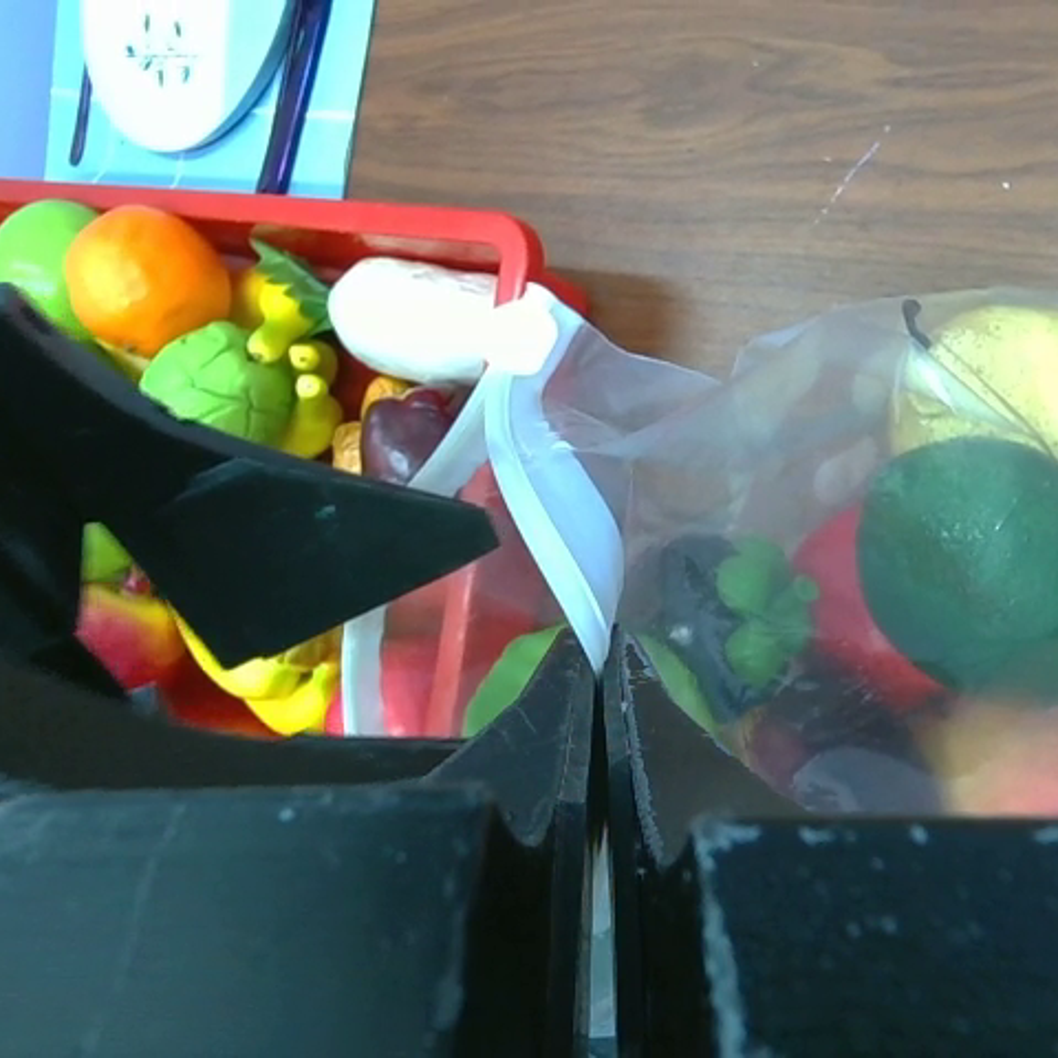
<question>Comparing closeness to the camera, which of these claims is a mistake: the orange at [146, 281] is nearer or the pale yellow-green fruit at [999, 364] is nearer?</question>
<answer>The orange is nearer</answer>
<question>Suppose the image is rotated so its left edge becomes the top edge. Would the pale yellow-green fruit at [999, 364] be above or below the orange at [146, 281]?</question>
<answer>Below</answer>
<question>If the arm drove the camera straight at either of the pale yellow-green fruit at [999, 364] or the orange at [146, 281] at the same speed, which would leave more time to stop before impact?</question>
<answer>The orange</answer>
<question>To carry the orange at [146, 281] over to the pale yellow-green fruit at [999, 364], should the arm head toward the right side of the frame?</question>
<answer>Yes</answer>
